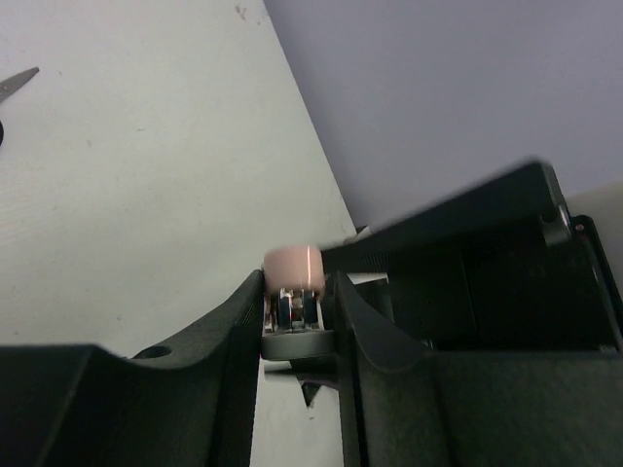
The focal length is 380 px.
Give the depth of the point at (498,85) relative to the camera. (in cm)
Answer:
62.4 centimetres.
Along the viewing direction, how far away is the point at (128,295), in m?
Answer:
0.336 metres.
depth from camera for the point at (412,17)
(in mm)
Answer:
641 millimetres.
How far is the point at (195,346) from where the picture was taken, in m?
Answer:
0.081 metres.
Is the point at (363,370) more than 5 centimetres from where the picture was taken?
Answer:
Yes.
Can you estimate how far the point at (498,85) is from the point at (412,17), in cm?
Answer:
18.7 centimetres.
